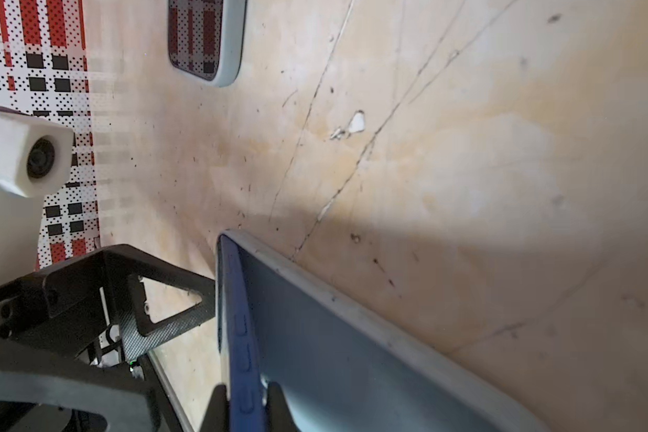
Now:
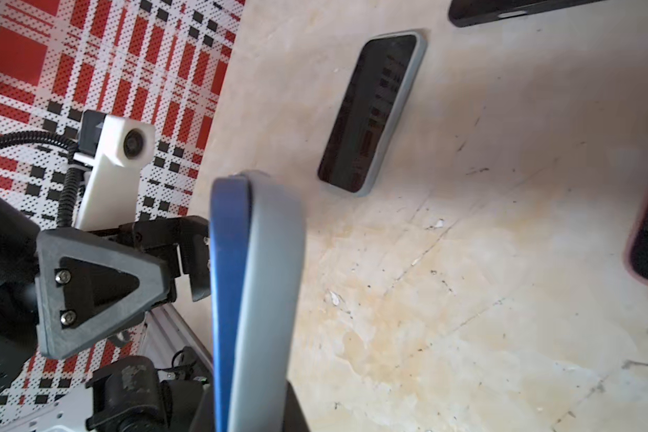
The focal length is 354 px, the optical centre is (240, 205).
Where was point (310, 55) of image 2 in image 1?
out of view
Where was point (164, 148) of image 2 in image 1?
[36, 62]
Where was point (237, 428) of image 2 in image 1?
moved
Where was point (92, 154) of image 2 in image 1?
moved
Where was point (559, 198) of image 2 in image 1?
out of view
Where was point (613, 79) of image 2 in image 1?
out of view
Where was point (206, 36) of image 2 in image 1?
out of view
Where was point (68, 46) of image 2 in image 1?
out of view
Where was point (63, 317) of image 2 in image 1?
moved
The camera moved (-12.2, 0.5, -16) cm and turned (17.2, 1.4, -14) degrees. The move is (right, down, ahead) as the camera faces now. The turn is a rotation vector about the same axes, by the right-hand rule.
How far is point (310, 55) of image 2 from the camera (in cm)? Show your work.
In image 1: out of view, so can't triangulate
Depth by eye ~ 46.9 cm
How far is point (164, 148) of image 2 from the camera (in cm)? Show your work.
In image 1: (36, 62)
Lens distortion: small, but non-square pixels can throw off triangulation
Depth by eye ~ 72.4 cm
